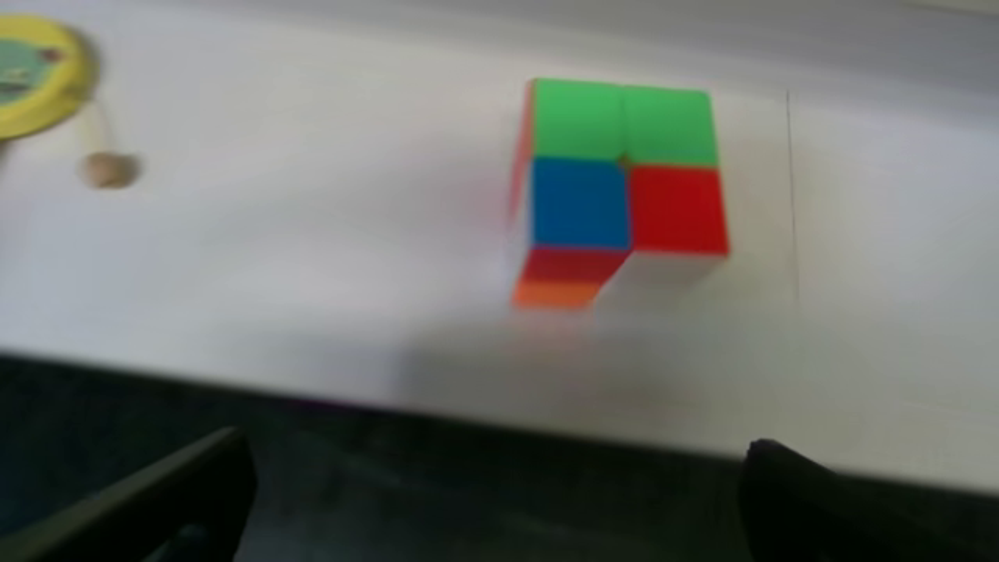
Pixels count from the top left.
<question>Self-check: in my camera frame, up or down to aim at the cube at <615, 186>?</question>
<answer>up</answer>
<question>What's the offset between my fingertips and the rattle drum at <31, 71>, per axis of my own frame in mm? No need to be exact.</question>
<answer>162 to the left, 56 up and 113 forward</answer>
<question>Along the approach direction, how far must the gripper still advance to reach the cube at <615, 186> in mm? No need to be exact. Just the number.</question>
<answer>54</answer>
<question>Is the cube at <615, 186> leftwards compared to the claw? True or false?</question>
<answer>False.</answer>
